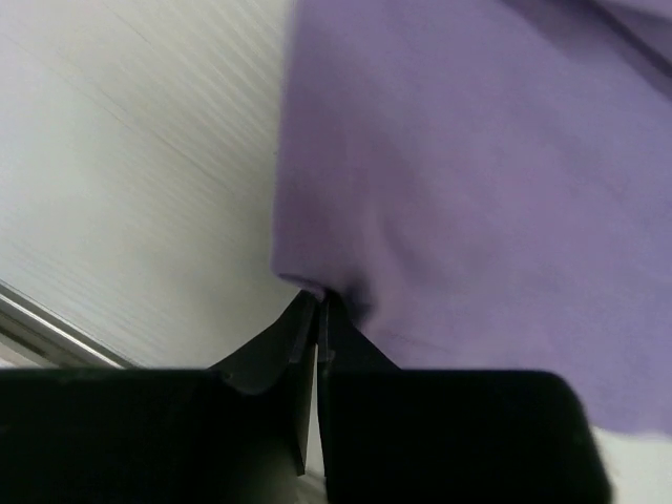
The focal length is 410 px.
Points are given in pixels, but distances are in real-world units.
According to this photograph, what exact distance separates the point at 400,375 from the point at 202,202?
116 mm

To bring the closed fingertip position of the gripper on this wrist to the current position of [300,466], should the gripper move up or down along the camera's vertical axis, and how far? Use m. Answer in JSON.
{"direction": "down", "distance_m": 0.038}

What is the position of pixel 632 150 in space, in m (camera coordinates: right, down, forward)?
(0.082, -0.030, 0.113)

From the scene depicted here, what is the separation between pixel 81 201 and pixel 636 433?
0.227m

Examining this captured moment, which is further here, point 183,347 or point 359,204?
point 183,347

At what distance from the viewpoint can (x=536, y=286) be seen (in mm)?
135

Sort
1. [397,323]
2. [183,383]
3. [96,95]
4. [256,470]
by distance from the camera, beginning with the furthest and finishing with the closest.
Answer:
[397,323] > [96,95] > [256,470] > [183,383]

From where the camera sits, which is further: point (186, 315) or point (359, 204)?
point (186, 315)

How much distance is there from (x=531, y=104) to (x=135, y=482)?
0.392 ft

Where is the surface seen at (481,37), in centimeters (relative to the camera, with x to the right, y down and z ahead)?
(3.6, -5.6, 10.2)

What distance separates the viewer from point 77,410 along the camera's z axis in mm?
33

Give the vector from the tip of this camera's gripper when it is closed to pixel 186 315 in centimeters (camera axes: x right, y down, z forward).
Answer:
(-5.2, 0.6, 1.0)

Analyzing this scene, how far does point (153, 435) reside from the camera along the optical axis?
32mm

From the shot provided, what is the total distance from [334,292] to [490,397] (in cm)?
11.1

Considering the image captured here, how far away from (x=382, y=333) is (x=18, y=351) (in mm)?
158

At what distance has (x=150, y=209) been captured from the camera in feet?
0.456

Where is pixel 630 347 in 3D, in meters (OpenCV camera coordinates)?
(0.103, 0.031, 0.143)

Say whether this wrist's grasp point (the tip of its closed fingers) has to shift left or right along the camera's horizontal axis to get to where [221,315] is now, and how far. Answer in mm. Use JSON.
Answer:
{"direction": "left", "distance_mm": 38}

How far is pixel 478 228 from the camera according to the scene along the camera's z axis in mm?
128

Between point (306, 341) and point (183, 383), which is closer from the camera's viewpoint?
point (183, 383)

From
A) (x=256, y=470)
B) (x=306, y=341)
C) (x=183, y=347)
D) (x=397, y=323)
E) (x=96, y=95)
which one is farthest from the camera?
(x=183, y=347)

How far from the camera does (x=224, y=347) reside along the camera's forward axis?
16.6cm

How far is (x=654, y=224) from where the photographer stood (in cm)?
12.2

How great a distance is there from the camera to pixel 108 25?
0.371ft

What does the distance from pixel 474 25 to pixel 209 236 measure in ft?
0.333

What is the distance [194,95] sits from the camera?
12.0 cm

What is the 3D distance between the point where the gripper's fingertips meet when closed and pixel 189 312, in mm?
51
